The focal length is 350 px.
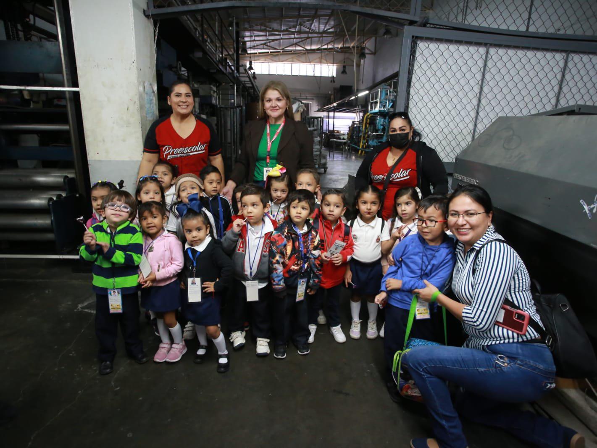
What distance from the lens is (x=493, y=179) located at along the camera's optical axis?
2.39 meters

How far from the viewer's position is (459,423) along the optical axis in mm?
1651

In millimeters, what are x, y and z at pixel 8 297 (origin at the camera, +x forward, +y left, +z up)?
(3187, 2697, -681)

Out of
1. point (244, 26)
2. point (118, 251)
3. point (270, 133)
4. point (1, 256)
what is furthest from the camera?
point (244, 26)

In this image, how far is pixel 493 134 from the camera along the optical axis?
270 cm

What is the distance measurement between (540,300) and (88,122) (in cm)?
407

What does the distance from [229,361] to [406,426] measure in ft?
3.94

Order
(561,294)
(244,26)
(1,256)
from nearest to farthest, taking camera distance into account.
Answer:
(561,294)
(1,256)
(244,26)

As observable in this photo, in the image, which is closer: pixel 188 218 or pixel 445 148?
pixel 188 218

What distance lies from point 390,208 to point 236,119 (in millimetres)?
6429

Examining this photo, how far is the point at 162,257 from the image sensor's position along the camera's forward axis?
88.8 inches

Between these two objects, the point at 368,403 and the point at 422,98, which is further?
the point at 422,98

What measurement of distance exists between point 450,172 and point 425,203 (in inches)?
83.4

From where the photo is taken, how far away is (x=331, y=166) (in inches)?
497

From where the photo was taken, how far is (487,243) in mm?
1622

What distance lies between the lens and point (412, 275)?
6.70ft

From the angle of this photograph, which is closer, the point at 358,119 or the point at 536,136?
the point at 536,136

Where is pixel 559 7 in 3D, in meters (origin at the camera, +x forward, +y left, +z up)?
(6.25, -4.70, 3.89)

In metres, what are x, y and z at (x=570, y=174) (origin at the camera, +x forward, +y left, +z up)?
(1.75, -1.37, 0.25)

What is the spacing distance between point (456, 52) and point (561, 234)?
2.52 metres

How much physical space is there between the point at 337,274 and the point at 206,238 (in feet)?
3.25

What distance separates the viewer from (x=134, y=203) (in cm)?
219

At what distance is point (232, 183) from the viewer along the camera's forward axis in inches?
113
